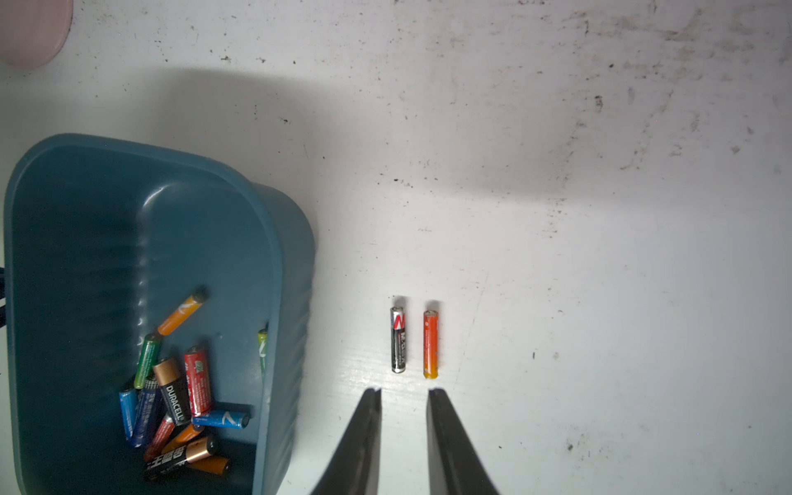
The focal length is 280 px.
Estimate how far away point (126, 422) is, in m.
0.22
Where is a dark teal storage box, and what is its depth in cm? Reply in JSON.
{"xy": [85, 215], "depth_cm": 18.1}
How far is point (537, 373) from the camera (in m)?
0.19
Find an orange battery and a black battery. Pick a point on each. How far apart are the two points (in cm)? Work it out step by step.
Orange battery: pixel (430, 345), depth ≈ 18.7 cm
Black battery: pixel (399, 339), depth ≈ 18.9 cm
Offset in the image plane ≈ 2.1 cm
Depth offset = 18.9 - 18.7 = 0.2 cm
Total distance = sqrt(offset in the image plane^2 + depth offset^2) = sqrt(2.1^2 + 0.2^2) = 2.1 cm
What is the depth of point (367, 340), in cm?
20.1
